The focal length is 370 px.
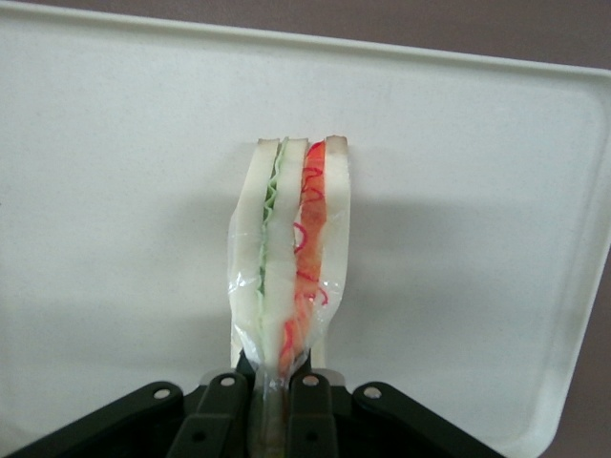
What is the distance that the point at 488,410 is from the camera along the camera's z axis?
0.856 feet

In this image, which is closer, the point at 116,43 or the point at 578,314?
the point at 116,43

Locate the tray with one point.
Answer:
[115,191]

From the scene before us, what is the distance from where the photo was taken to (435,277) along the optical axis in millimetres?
232

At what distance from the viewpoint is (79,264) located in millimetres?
212

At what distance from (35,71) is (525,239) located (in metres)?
0.290

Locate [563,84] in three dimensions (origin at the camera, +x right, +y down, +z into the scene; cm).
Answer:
(14.5, -8.5, 20.9)

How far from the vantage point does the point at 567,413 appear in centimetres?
26.8

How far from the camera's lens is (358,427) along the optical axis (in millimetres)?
106

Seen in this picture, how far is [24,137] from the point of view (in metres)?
0.193

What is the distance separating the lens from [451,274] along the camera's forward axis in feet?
0.761

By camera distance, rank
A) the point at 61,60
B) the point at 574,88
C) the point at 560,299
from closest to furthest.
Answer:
1. the point at 61,60
2. the point at 574,88
3. the point at 560,299

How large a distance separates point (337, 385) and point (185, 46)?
17.6cm

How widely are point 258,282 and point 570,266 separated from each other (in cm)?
21.4

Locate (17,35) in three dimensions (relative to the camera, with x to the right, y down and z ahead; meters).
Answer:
(-0.142, -0.097, 0.181)

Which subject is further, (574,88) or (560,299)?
(560,299)

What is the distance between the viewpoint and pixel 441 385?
9.92 inches

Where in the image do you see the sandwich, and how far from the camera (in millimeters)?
(291, 277), 135 millimeters

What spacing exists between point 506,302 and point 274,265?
179 mm
